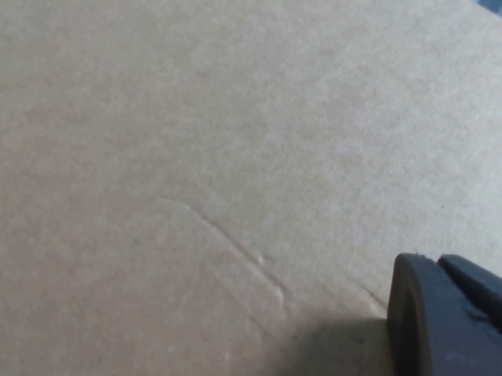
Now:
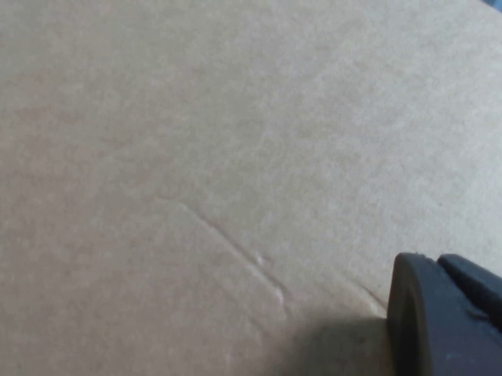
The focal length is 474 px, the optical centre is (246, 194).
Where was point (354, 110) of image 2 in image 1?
[357, 114]
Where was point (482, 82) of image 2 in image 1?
[486, 87]
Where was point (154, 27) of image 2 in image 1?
[161, 31]
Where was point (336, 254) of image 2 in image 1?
[337, 255]
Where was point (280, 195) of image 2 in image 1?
[282, 196]
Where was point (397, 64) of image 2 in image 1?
[400, 69]
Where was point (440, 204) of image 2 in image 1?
[442, 207]
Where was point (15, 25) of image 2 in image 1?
[24, 29]
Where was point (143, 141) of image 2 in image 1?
[148, 142]
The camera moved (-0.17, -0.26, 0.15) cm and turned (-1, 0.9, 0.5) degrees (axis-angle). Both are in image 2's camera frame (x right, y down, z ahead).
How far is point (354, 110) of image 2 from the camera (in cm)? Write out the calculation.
Same point in image 1: (357, 114)
Lens distortion: small
With the camera's turn undone = (357, 114) rotated by (1, -0.9, -0.5) degrees = (349, 105)
Parallax in x = 349 - 354 = -5 px, too small to triangulate
Estimated depth ≈ 18.4 cm
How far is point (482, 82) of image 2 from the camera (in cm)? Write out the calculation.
Same point in image 1: (486, 87)
Lens distortion: small
With the camera's turn undone = (486, 87) rotated by (1, -0.9, -0.5) degrees = (477, 77)
Parallax in x = 477 - 482 = -5 px, too small to triangulate
Estimated depth ≈ 20.4 cm
